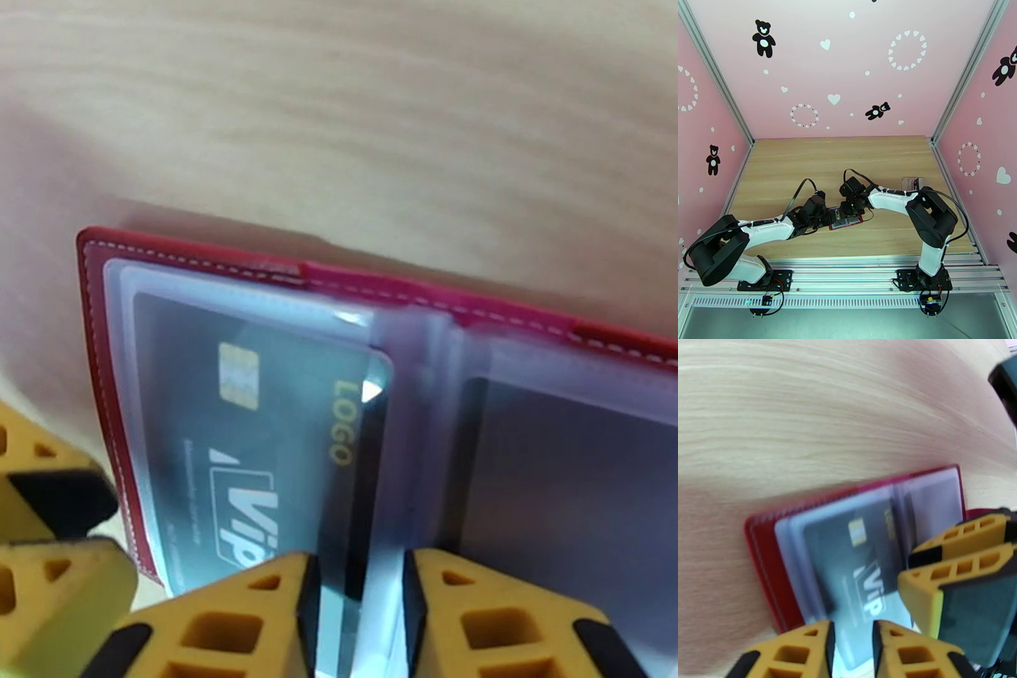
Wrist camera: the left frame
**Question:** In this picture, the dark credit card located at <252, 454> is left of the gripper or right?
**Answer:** left

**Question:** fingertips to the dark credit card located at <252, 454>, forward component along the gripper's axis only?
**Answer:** 1.8 cm

